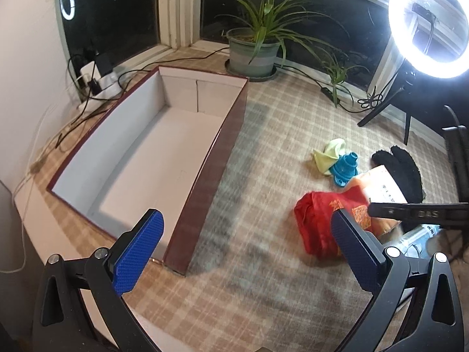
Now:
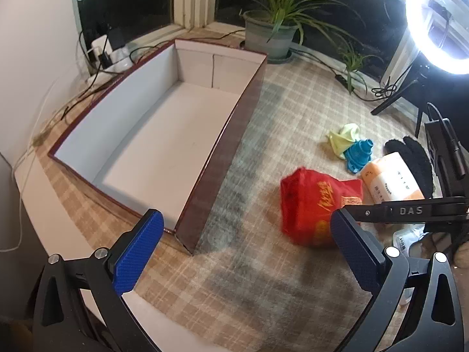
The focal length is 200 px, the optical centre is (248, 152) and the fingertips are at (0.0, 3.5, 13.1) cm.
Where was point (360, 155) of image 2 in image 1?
[346, 169]
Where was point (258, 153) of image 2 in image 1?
[243, 178]
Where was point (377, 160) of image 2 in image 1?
[362, 174]
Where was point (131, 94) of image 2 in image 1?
[119, 124]
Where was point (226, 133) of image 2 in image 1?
[210, 158]
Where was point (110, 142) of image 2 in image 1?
[103, 171]
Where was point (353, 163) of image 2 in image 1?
[340, 177]
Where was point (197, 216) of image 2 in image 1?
[186, 240]
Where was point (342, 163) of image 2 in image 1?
[327, 180]
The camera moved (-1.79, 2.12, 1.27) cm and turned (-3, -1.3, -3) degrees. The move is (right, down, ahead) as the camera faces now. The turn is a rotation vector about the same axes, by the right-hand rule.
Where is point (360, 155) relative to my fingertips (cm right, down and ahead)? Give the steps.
Match in image 1: (346, 169)
Lens distortion: too large to triangulate
Estimated depth ≈ 30.2 cm
Right of the camera ≈ 19.2 cm
Down from the camera ≈ 0.6 cm
From the fingertips = (right, down, depth) - fingertips = (19.2, 0.6, 30.2) - (0.0, 3.5, 13.1) = (19.2, -2.9, 17.1) cm
Between the fingers? no
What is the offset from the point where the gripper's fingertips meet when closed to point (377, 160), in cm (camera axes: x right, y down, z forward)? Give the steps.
Match in image 1: (362, 174)
Lens distortion: too large to triangulate
Estimated depth ≈ 27.3 cm
Right of the camera ≈ 20.9 cm
Down from the camera ≈ 1.3 cm
From the fingertips = (right, down, depth) - fingertips = (20.9, 1.3, 27.3) - (0.0, 3.5, 13.1) = (20.9, -2.2, 14.2) cm
Between the fingers? no
